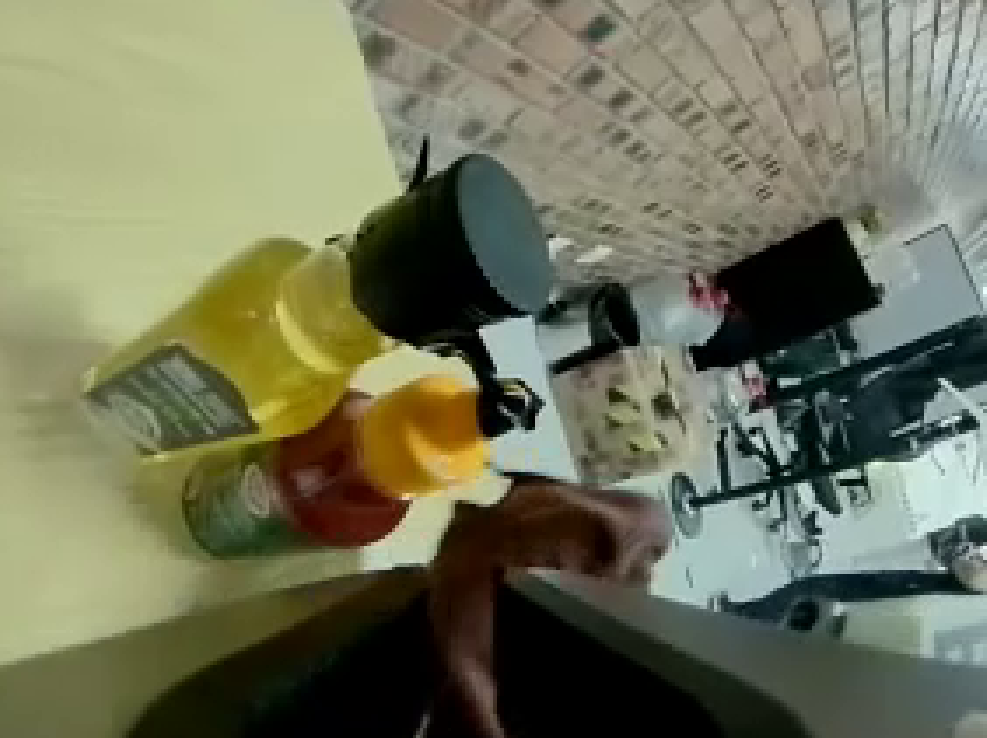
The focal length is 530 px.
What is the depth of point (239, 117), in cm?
33.7
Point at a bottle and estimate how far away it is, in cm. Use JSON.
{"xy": [257, 358], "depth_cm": 12.8}
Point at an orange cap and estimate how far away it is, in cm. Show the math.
Pixel: (421, 438)
Opposite edges: (412, 381), (428, 492)
Apparent span = sqrt((428 - 412)^2 + (492 - 381)^2) = 112 px
Physical span ≈ 3.0 cm
Depth = focal length * physical span / apparent span = 530 * 3.0 / 112 = 14.2 cm
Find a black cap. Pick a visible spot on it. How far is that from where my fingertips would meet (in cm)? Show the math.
Where the fingertips would meet: pixel (490, 557), depth ≈ 11.0 cm
Black cap: pixel (453, 257), depth ≈ 8.9 cm
Forward = object depth - fingertip depth = 8.9 - 11.0 = -2.1 cm
Right of the fingertips ≈ -0.8 cm
Down from the fingertips ≈ -6.3 cm
Straight-line distance = sqrt(forward^2 + right^2 + down^2) = sqrt((-2.1)^2 + (-0.8)^2 + (-6.3)^2) = 6.7 cm
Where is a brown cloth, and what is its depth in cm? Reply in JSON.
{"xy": [624, 533], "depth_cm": 18.6}
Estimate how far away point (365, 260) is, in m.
0.103
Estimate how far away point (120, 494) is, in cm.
20.4
